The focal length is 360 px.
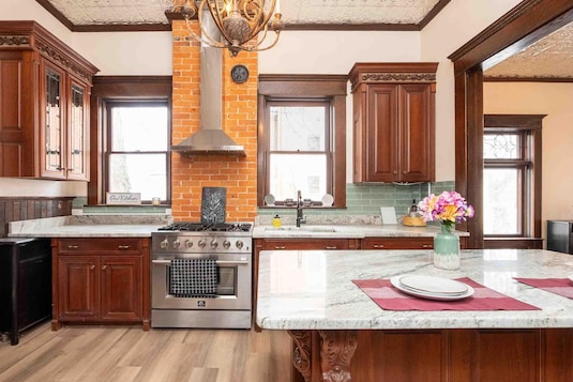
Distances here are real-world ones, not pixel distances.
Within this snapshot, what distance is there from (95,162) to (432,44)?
4.00 metres

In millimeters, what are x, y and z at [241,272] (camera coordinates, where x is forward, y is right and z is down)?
(3366, -425, 765)

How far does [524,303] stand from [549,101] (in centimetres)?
579

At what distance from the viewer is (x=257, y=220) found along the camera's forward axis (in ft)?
13.6

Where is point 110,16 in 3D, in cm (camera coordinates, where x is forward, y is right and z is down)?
(398, -194, -192)

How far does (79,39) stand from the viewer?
13.6 ft

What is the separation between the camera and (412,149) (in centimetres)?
388

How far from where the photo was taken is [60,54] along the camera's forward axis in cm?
339

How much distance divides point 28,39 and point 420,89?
3.69m

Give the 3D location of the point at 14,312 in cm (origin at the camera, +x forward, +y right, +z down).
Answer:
(288, -227, 102)

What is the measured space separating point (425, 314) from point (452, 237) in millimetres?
753

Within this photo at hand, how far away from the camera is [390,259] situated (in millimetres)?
2044

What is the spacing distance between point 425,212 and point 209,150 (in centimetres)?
233

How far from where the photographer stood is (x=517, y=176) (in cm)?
578

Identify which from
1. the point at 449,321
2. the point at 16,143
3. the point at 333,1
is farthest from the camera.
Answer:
the point at 333,1

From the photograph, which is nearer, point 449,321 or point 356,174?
point 449,321

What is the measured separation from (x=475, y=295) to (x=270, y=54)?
142 inches

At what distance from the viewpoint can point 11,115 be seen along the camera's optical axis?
3.05 m

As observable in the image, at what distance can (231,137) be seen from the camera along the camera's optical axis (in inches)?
159

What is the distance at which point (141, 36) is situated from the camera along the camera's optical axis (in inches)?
165

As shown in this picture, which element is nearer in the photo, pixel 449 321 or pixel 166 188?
pixel 449 321

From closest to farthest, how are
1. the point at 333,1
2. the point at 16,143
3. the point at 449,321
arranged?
the point at 449,321 < the point at 16,143 < the point at 333,1

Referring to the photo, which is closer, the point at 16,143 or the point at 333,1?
the point at 16,143
